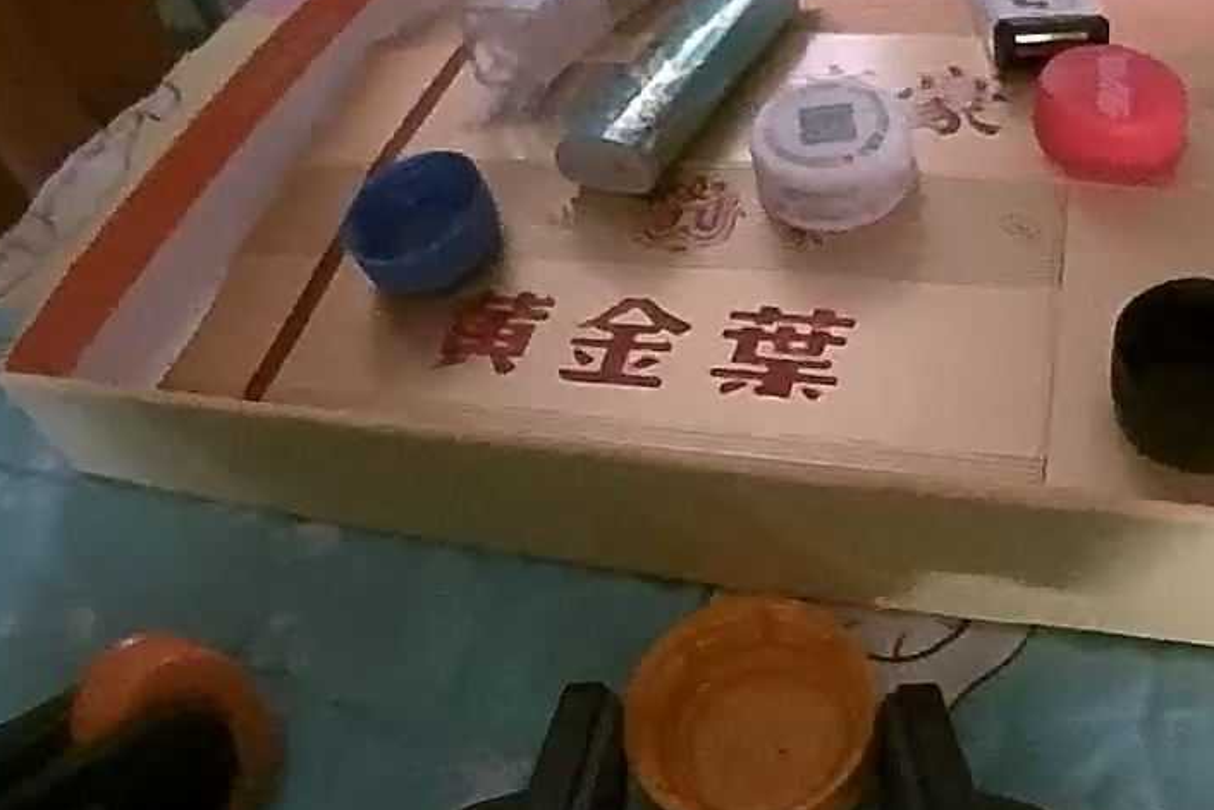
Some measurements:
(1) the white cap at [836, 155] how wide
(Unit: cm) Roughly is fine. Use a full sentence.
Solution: The white cap at [836, 155] is roughly 3 centimeters across.
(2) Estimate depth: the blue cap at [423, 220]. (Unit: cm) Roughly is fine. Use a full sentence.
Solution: The estimated depth of the blue cap at [423, 220] from the camera is 19 centimeters.
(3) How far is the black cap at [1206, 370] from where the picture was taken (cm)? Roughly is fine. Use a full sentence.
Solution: Relative to the camera, the black cap at [1206, 370] sits at a depth of 15 centimeters.
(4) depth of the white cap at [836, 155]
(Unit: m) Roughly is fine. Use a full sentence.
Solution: Seen from the camera, the white cap at [836, 155] lies at a depth of 0.18 meters.
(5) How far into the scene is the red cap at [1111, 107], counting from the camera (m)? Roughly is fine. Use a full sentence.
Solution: The camera sees the red cap at [1111, 107] at a depth of 0.18 meters.
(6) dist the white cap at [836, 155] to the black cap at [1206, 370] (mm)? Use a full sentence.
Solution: Measured point to point, the white cap at [836, 155] and the black cap at [1206, 370] are 74 millimeters apart.
